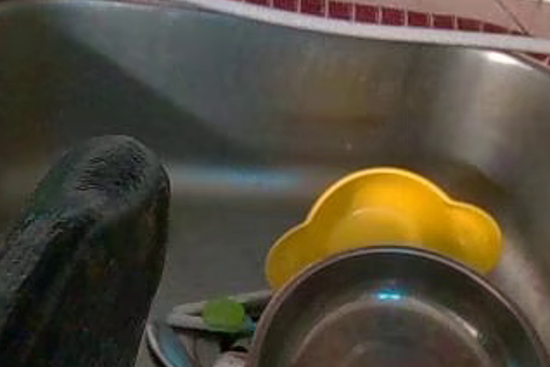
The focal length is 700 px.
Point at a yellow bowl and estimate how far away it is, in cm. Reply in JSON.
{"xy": [383, 220], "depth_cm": 44.8}
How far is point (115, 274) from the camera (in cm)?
7.9
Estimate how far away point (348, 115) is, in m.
0.510
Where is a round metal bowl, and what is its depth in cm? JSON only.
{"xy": [400, 334], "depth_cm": 40.0}
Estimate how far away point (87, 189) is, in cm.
8.2
